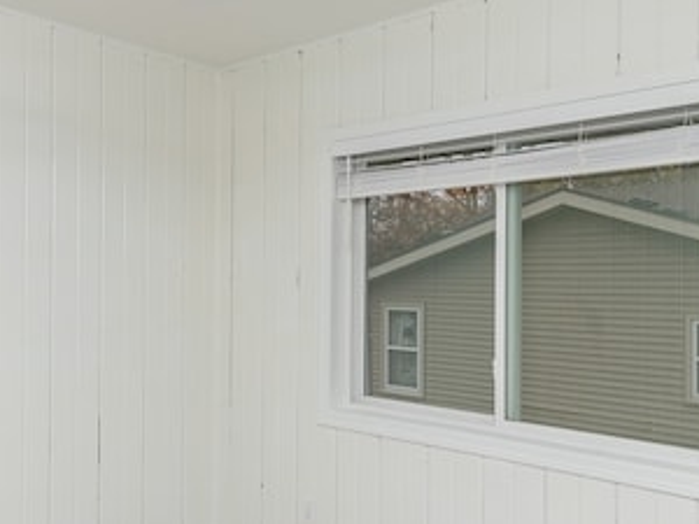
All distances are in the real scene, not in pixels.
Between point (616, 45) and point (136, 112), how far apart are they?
2.08m

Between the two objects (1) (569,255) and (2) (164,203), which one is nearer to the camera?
(1) (569,255)

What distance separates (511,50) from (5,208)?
2047mm

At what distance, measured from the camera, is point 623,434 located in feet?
8.45

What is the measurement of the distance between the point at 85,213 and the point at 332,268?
111 centimetres

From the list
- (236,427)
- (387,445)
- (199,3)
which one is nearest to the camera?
(199,3)

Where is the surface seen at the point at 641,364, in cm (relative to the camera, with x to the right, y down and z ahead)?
(98, 35, 255)

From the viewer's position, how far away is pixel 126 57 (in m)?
3.37

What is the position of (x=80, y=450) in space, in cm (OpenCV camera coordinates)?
(-117, 82, 317)

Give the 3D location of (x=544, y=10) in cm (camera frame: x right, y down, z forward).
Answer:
(67, -88, 264)

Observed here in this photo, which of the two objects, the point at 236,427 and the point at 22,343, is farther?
the point at 236,427

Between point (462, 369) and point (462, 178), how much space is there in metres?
0.76

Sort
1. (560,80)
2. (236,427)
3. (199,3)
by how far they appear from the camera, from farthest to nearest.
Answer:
(236,427), (560,80), (199,3)

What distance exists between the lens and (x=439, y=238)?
309 cm

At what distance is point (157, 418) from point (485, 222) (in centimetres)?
179

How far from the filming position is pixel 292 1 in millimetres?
2873

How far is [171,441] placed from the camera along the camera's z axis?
3545mm

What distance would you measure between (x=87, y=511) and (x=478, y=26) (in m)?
2.59

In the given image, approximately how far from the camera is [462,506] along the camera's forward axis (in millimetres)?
2825

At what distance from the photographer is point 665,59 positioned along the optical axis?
2.38 meters

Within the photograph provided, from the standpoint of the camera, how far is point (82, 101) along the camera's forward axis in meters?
3.19

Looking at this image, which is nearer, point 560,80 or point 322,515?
point 560,80

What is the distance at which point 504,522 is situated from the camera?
2709mm
